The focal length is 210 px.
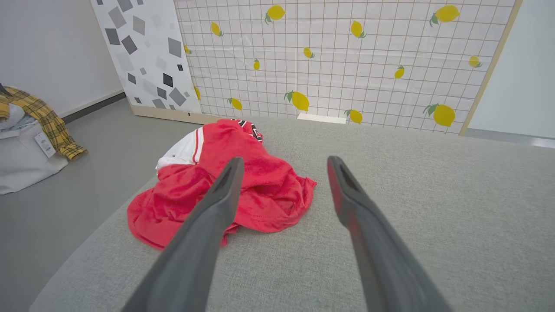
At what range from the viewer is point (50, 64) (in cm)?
122.5

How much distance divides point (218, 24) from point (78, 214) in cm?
94.3

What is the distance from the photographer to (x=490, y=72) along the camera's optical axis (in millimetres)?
712

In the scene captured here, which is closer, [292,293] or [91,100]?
[292,293]

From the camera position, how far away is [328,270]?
8.08 inches

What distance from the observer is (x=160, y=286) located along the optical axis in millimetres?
52

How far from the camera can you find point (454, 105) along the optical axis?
31.80 inches

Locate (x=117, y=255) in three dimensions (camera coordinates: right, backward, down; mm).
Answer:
(-188, -241, 128)

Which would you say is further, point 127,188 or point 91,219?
point 127,188

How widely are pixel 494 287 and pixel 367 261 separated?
227 millimetres

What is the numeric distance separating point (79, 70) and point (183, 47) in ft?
3.149

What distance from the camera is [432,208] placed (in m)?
0.254

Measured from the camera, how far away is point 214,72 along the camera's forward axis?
1.042 metres

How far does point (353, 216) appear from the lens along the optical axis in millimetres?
79

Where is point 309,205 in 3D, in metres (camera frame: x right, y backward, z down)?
(0.040, -0.256, 0.070)

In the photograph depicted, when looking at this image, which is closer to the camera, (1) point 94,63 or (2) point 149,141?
(2) point 149,141

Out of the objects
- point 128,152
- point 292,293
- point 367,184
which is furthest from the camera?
point 128,152

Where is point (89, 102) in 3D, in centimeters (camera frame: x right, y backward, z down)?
(-135.4, -148.2, -32.2)

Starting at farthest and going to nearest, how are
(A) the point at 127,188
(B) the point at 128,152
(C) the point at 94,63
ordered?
(C) the point at 94,63 → (B) the point at 128,152 → (A) the point at 127,188

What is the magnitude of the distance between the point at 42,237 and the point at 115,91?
129.7cm

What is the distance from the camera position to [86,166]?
39.42 inches

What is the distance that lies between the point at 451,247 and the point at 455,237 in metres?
0.017

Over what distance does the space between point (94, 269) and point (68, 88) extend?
1697 millimetres
